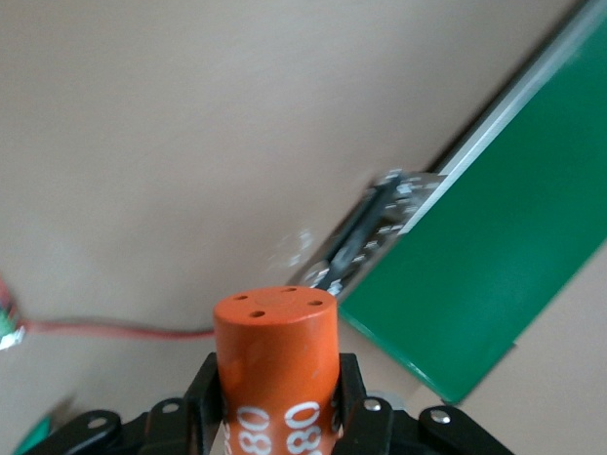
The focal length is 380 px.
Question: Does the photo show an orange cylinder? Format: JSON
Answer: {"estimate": true}

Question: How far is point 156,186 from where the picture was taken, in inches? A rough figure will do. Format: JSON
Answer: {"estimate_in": 12}

